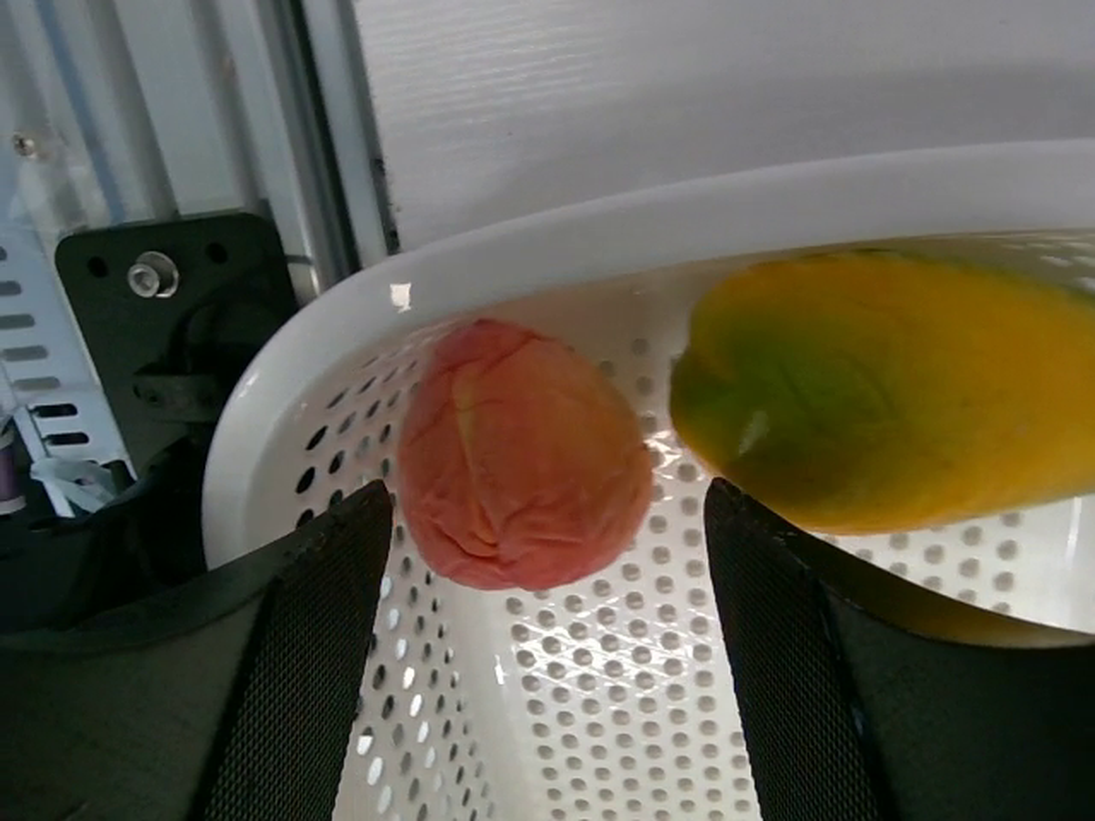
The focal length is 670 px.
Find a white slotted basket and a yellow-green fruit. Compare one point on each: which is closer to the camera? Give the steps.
White slotted basket: pixel (575, 702), depth: about 25.8 cm
Yellow-green fruit: pixel (873, 392), depth: about 13.7 cm
Comparison: 13.7 < 25.8
Closer to the camera: yellow-green fruit
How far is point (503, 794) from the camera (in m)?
0.28
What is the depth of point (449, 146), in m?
0.19
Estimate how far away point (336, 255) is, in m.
0.21
